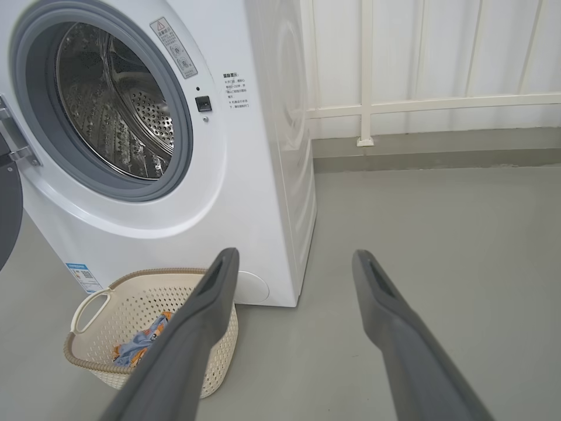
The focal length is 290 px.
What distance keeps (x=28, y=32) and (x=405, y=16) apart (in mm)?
1062

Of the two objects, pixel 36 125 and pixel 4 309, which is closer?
pixel 36 125

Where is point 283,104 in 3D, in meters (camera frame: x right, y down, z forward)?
(0.003, -0.183, 0.501)

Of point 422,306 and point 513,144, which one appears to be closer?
point 422,306

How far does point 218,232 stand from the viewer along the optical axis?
542 millimetres

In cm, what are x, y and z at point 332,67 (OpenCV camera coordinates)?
(20.0, -55.3, 111.8)

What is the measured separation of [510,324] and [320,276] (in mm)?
385

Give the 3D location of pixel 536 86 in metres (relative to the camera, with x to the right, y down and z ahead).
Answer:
(0.902, -0.437, 0.979)

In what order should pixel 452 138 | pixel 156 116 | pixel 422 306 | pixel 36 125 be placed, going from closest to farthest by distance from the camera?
pixel 36 125, pixel 422 306, pixel 156 116, pixel 452 138

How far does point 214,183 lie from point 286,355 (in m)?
0.35

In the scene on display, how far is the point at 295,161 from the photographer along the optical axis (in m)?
0.60

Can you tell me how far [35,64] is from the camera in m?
0.45

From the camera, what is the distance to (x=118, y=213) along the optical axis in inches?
23.29

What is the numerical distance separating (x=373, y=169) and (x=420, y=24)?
0.53 m

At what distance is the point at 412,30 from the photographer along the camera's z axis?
0.99 metres

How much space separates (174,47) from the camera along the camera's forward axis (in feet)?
1.29

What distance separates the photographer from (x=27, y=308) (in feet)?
2.54

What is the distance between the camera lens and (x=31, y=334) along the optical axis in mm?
692

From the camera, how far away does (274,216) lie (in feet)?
1.62

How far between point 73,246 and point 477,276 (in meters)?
0.91

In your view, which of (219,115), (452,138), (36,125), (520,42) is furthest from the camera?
(452,138)

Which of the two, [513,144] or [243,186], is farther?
[513,144]

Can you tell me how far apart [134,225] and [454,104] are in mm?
1120
